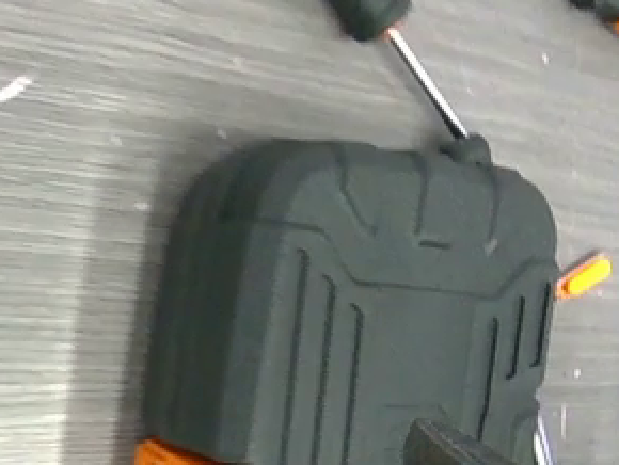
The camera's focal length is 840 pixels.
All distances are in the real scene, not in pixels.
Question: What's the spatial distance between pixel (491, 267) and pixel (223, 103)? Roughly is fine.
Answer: It's about 113 millimeters.

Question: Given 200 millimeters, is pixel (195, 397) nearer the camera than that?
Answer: Nope.

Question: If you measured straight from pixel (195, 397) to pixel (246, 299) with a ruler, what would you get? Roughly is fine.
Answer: Roughly 36 millimeters in a straight line.

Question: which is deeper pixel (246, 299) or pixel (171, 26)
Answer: Pixel (171, 26) is the more distant one.

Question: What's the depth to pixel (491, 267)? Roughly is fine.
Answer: Looks like 303 millimeters.

